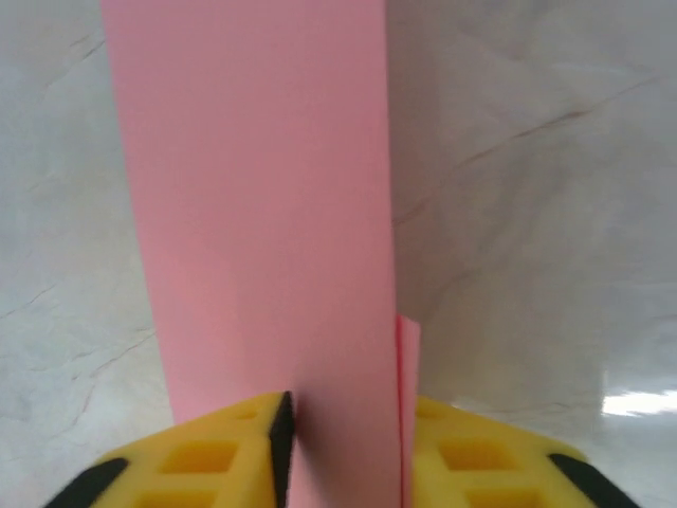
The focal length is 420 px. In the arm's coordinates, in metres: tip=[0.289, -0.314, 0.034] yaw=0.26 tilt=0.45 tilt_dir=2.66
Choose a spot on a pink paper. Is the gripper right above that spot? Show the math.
Pink paper: at (252, 103)
Going straight down, the gripper lands at: (336, 412)
Gap right in the picture ≈ -0.020 m
Gap up in the picture ≈ 0.068 m
Picture right, in the arm's axes = (cos(yaw), sin(yaw)) = (cos(0.26), sin(0.26)) = (0.966, 0.257)
Picture up, in the arm's axes = (-sin(yaw), cos(yaw)) = (-0.257, 0.966)
Move = gap right · picture right + gap up · picture up = -0.020 · (0.966, 0.257) + 0.068 · (-0.257, 0.966) = (-0.037, 0.061) m
Target = tip + move = (0.289, -0.314) + (-0.037, 0.061) = (0.252, -0.253) m
Distance to move = √((-0.037)² + 0.061²) = 0.071 m
Lined up (within 0.02 m)? 0.071 ≥ 0.02, so no
